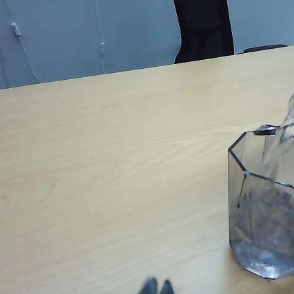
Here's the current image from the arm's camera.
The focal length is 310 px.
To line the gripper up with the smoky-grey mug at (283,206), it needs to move 7.2 cm right.
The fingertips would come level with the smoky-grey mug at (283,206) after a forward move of 10.9 cm.
